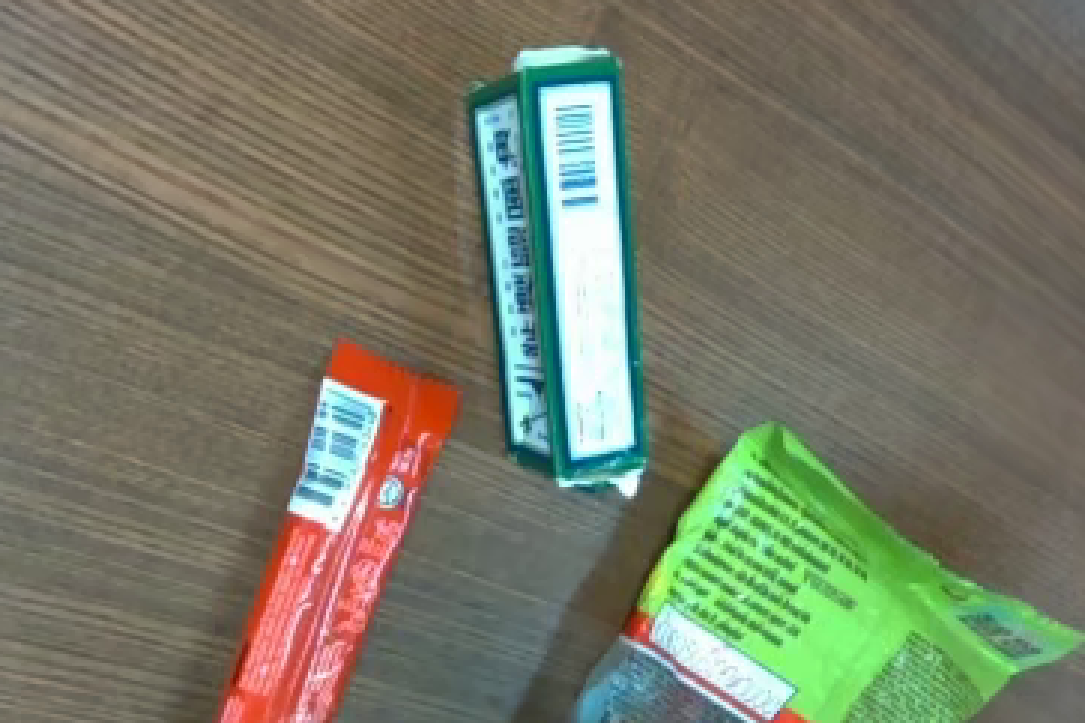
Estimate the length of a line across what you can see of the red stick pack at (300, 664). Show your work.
Actual size ~ 2.7 cm
Endpoints: (243, 643), (344, 680)
Size in pixels = sqrt((344 - 243)**2 + (680 - 643)**2) = 108 px
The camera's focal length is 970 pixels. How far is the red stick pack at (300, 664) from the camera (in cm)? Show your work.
Depth = focal length * actual size / size in pixels = 970 * 2.7 / 108 = 24.2 cm
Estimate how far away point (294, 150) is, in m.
0.22
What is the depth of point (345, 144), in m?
0.23
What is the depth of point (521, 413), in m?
0.25
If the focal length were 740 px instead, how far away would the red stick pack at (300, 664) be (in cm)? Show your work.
Depth = focal length * actual size / size in pixels = 740 * 2.7 / 108 = 18.5 cm
